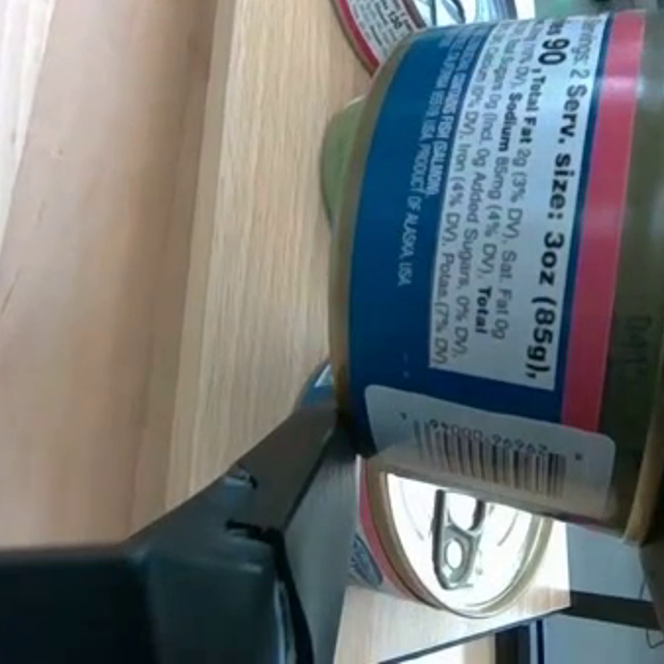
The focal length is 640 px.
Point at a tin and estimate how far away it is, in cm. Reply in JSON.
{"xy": [519, 183], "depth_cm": 7.6}
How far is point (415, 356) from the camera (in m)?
0.083
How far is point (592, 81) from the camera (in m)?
0.077
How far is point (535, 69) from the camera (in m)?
0.081
